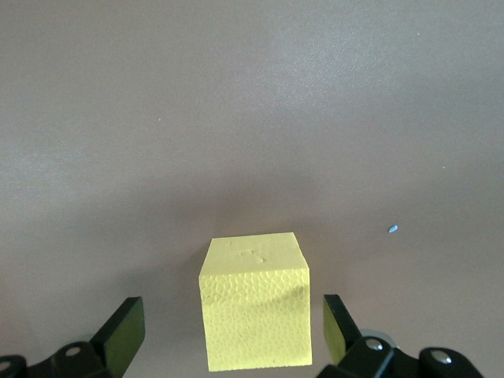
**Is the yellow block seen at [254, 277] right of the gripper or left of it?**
right

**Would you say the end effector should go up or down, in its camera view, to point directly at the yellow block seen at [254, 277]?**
up

